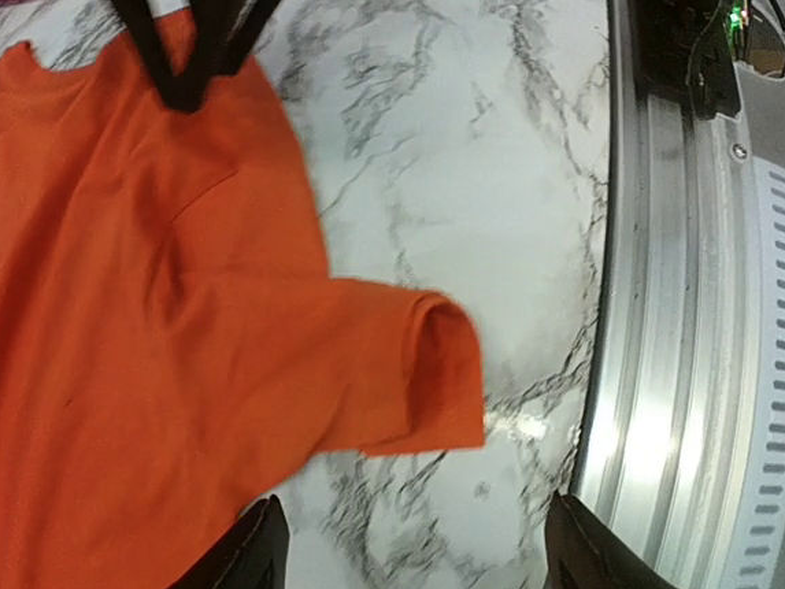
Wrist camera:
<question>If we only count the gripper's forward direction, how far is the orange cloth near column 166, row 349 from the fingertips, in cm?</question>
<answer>8.9 cm</answer>
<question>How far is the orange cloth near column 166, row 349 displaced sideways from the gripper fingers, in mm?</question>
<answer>108 mm to the left</answer>
